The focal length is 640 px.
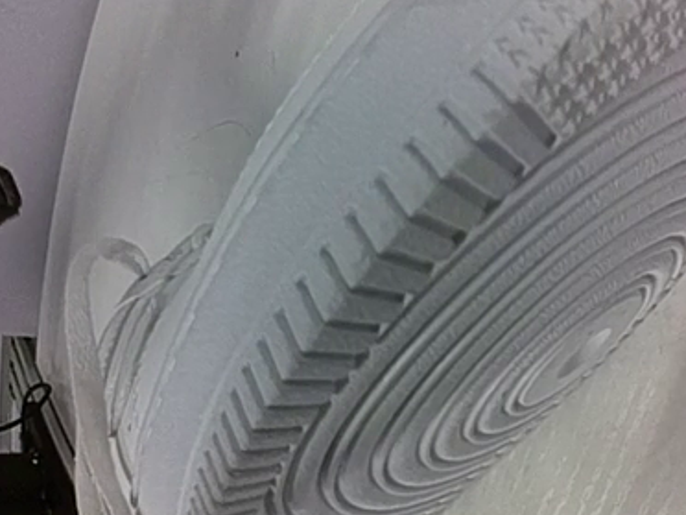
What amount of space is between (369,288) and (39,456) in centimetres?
53.3

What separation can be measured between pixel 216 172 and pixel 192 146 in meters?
0.035

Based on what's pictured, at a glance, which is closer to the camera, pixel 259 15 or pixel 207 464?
pixel 207 464

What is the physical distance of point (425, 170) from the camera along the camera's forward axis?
0.207ft

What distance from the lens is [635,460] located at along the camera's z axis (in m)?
0.134

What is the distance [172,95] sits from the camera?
0.361 metres

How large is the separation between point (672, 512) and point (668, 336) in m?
0.041

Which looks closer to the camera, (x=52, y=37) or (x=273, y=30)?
(x=273, y=30)

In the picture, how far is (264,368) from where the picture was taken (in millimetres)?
75

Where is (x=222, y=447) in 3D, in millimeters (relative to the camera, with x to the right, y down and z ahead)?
(-16, 25, 81)

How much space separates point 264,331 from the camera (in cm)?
7.5

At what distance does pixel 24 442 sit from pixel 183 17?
0.422 metres

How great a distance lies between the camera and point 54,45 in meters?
0.563

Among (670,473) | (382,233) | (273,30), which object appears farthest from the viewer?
(273,30)

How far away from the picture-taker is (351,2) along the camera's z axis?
230mm

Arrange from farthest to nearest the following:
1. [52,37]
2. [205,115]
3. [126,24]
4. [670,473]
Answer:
[52,37] > [126,24] > [205,115] > [670,473]

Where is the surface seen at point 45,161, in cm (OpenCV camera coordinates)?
(-30.5, -9.5, 59.7)

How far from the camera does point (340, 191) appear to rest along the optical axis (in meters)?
0.069

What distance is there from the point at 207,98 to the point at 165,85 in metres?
0.070

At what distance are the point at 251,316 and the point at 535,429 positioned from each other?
10.8 cm

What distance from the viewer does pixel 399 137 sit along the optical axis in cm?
6.5

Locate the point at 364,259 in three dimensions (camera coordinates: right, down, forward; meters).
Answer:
(0.002, 0.000, 0.067)

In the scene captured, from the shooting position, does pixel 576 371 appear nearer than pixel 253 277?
No
